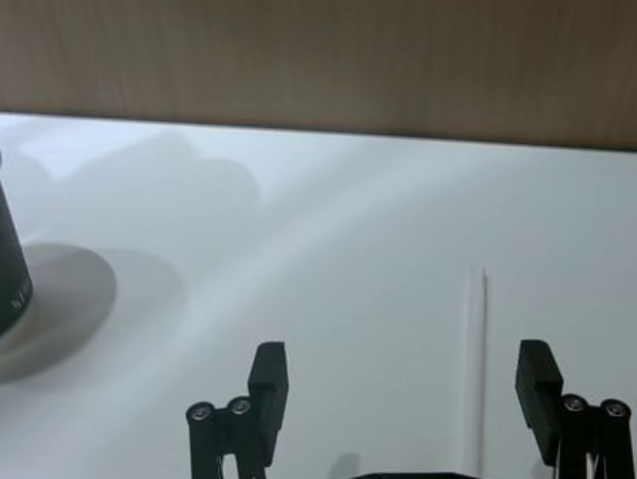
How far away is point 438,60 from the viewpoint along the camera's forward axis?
1.247 feet

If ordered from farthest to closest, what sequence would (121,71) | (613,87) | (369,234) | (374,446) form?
(121,71)
(613,87)
(369,234)
(374,446)

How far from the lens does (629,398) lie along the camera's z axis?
0.813 feet

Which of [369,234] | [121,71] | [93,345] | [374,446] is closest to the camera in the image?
[374,446]

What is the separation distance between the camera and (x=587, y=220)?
0.343m

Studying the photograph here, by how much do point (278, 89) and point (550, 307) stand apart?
0.800 feet

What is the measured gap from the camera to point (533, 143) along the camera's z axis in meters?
0.412

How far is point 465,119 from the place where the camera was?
1.337 ft

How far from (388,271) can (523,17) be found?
191 mm

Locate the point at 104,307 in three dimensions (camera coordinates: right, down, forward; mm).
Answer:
(-112, 36, 306)

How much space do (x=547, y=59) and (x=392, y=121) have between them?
4.62 inches

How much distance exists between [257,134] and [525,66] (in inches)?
7.88

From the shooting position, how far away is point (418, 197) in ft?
1.207

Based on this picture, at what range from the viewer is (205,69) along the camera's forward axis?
1.342 feet

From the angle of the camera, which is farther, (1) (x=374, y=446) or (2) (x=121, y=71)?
(2) (x=121, y=71)

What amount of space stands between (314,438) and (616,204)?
0.828 feet

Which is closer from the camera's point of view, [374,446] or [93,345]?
[374,446]

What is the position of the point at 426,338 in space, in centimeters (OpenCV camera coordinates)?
(5.5, 5.0, 28.0)

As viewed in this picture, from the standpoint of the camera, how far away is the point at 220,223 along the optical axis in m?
0.354

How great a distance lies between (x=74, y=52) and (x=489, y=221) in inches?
12.39

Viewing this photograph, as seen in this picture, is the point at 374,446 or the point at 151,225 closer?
the point at 374,446

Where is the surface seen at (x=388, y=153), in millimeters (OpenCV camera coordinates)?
(52, -63, 408)

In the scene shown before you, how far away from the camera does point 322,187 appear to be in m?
0.379
